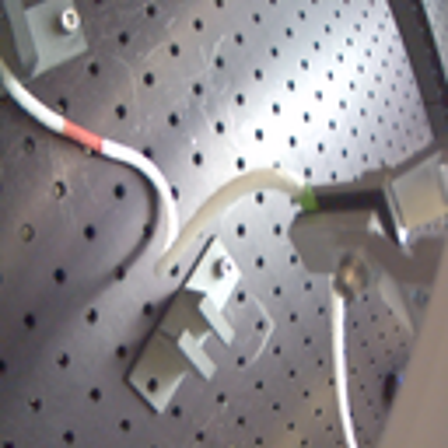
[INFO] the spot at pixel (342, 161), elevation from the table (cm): 0.0
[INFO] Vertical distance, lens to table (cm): 20.0
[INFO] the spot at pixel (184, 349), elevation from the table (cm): 2.9
